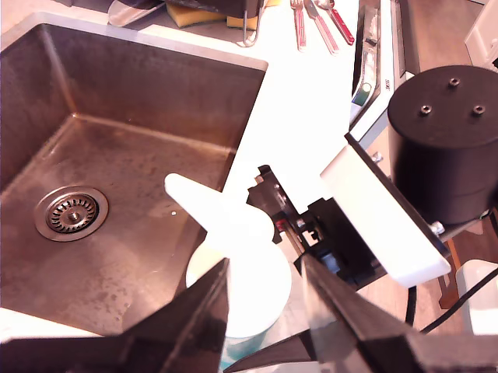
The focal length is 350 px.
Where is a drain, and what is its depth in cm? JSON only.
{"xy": [70, 213], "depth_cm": 59.4}
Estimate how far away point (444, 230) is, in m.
0.226
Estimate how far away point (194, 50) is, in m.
0.573
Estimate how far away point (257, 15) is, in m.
0.572
